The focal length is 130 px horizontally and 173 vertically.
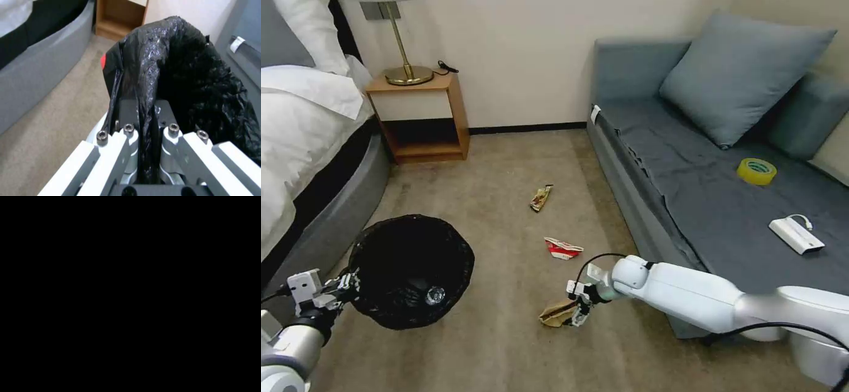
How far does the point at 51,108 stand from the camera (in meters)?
0.599

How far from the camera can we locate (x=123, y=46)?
0.151 m

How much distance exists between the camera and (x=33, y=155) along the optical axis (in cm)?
46.3

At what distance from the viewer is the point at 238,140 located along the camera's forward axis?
0.707 ft

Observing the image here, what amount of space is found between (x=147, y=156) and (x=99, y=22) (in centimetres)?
122.8

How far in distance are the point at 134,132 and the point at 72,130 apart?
1.770 ft

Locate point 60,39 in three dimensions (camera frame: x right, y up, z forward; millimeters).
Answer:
(-341, 210, 636)

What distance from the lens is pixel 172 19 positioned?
15.0cm

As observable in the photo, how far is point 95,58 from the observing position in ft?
3.077

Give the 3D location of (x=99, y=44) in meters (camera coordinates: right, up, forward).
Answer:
(-0.252, 0.324, 1.078)

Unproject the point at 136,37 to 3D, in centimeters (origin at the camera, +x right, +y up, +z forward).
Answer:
(0.5, 4.6, 13.5)

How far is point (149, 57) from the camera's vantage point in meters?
0.115

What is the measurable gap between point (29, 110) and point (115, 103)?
588mm

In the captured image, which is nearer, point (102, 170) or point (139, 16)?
point (102, 170)

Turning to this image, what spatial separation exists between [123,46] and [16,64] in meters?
0.492

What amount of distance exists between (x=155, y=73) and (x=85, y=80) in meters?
0.724

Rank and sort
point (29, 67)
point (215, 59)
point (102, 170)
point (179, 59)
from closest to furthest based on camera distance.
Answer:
point (102, 170), point (179, 59), point (215, 59), point (29, 67)

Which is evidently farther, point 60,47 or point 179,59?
point 60,47

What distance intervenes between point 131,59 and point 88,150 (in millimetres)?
84

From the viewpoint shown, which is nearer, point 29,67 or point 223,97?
point 223,97

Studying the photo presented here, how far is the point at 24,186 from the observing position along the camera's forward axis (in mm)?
406

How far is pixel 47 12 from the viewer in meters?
0.546

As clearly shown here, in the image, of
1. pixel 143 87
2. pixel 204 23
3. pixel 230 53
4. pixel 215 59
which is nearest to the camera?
pixel 143 87
